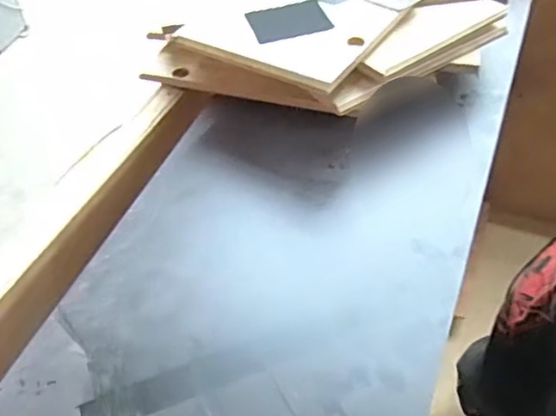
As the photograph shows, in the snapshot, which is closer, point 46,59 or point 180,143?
point 180,143

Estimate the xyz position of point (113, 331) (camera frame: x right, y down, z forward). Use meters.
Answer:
(-0.231, 0.173, 0.782)

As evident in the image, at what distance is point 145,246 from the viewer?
91.1 centimetres

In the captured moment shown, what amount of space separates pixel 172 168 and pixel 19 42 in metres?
1.998

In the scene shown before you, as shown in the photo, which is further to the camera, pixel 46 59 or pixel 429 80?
pixel 46 59

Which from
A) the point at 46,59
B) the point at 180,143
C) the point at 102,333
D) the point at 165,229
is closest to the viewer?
the point at 102,333

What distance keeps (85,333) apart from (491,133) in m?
0.755

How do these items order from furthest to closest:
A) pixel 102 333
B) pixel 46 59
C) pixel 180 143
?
pixel 46 59, pixel 180 143, pixel 102 333

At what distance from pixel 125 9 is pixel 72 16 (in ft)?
0.798

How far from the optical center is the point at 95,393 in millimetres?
744

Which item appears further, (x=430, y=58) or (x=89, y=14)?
(x=89, y=14)

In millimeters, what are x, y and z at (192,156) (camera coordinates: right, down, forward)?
(-153, -90, 1018)

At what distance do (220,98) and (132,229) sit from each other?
1.108 feet

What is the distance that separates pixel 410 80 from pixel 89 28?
6.780 ft

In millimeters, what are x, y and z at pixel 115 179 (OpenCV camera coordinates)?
(-293, -52, 1026)

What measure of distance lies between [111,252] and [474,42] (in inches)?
29.46

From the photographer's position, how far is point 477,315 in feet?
4.528

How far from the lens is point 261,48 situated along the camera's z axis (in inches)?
38.48

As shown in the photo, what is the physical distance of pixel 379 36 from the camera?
98.9cm

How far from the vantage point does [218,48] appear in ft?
3.250

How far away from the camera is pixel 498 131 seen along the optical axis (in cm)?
105.0

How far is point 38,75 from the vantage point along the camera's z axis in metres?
2.449

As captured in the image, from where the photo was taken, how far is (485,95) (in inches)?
44.05
